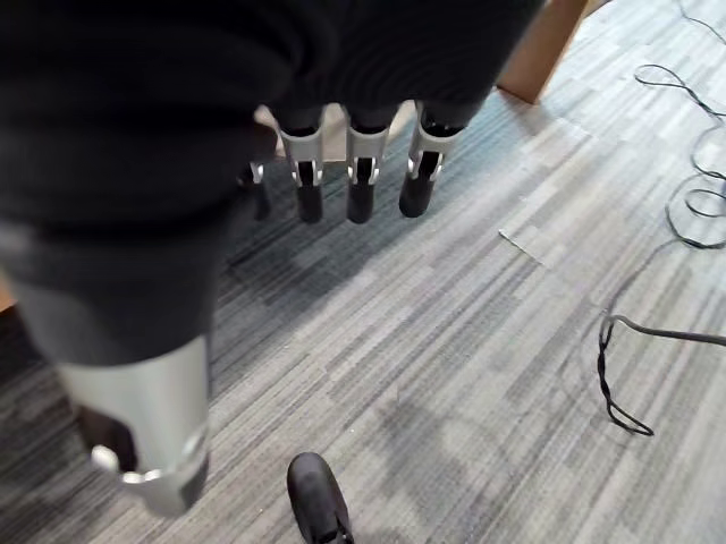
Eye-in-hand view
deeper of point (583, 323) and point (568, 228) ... point (568, 228)
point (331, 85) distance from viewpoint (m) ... 0.073
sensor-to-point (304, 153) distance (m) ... 0.155
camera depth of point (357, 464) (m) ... 0.559
